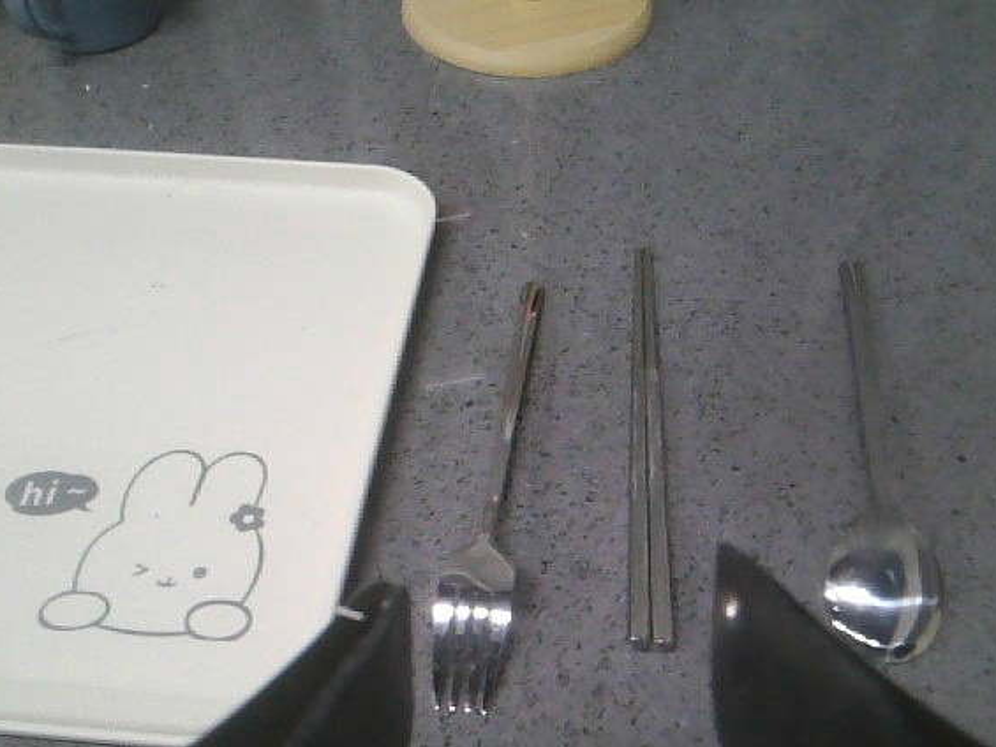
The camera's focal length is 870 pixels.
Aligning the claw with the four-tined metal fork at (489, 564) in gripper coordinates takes 2.4 cm left and 7.8 cm down.
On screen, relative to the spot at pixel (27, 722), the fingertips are higher.
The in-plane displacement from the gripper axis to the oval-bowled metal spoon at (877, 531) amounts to 10.7 cm right and 7.4 cm down.
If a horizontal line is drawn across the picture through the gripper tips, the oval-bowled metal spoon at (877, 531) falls above it.
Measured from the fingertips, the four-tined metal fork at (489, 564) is 17.0 cm away.
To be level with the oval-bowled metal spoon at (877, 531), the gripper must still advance 16.5 cm.
